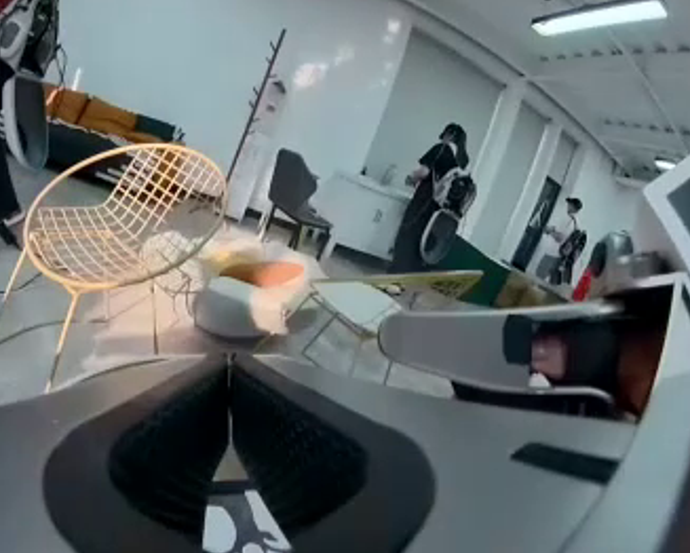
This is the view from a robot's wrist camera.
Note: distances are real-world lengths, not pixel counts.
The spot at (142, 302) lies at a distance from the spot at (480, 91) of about 4.12 meters.
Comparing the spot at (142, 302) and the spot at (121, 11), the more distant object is the spot at (121, 11).
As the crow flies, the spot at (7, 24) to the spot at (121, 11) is 2.06 meters.
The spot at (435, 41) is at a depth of 3.04 meters.
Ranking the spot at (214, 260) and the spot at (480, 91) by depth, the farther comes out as the spot at (480, 91).
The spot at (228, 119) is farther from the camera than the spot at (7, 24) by 2.11 meters.
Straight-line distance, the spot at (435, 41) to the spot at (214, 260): 3.38 meters.
